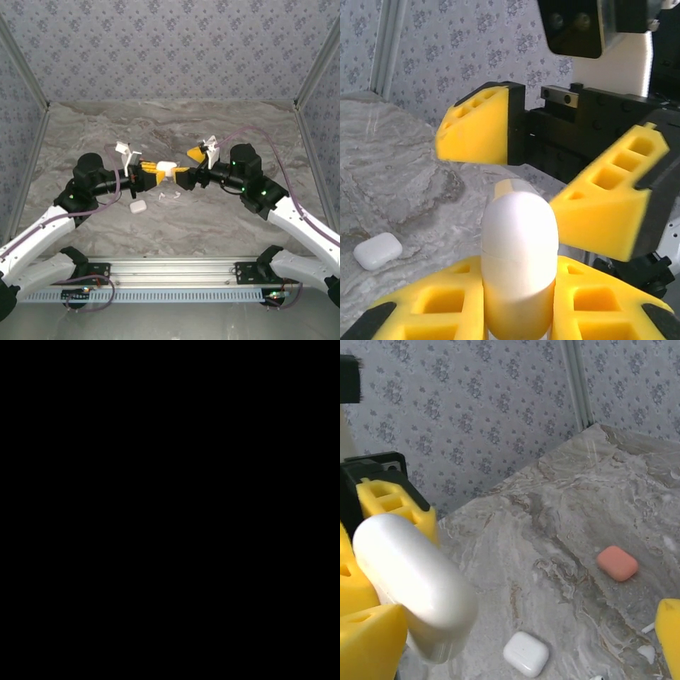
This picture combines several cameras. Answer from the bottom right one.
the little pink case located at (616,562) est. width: 6.0 cm
